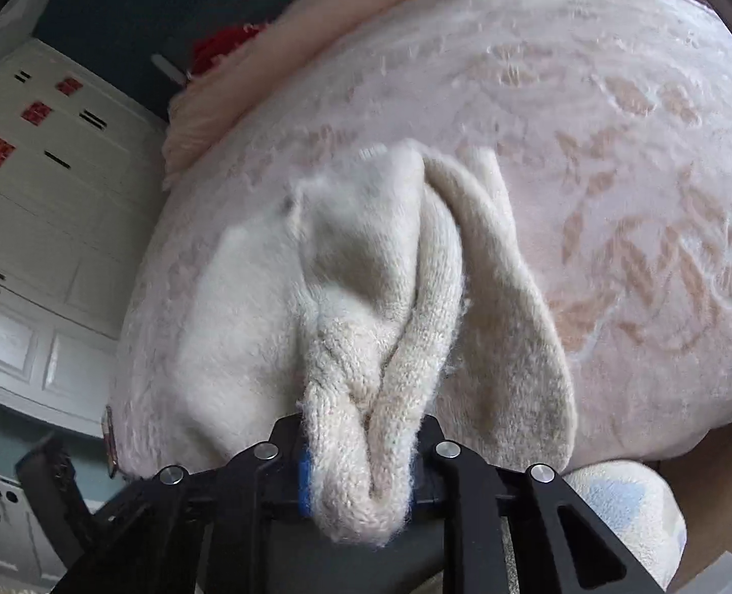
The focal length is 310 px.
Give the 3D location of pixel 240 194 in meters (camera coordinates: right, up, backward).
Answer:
(-0.221, 0.185, -0.503)

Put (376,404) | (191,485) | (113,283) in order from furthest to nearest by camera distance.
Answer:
(113,283) → (376,404) → (191,485)

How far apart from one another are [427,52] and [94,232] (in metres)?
1.66

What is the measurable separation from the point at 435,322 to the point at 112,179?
6.610 feet

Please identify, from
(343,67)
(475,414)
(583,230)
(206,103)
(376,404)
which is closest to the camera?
(376,404)

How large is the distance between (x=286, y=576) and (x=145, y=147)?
2316 mm

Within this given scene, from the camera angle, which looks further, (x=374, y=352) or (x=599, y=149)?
(x=599, y=149)

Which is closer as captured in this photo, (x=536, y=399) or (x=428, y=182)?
(x=536, y=399)

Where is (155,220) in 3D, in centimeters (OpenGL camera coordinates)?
(-123.9, 47.6, -151.8)

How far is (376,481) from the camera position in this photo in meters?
0.08

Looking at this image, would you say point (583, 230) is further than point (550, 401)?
Yes

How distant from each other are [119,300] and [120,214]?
1.693 feet

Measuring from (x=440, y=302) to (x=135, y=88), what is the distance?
2573 millimetres

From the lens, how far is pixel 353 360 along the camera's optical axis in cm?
10.7

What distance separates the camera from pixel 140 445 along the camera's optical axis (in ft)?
1.25

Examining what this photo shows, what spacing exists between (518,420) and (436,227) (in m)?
0.10

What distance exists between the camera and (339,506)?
70 millimetres

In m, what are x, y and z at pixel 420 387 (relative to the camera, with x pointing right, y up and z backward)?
(0.019, -0.030, -0.102)

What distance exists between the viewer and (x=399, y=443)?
0.275 feet

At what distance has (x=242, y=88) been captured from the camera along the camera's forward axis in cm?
80.7

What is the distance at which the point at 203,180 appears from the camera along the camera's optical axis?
0.74 metres

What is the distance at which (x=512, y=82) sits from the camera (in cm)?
25.6

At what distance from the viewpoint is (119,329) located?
1143mm
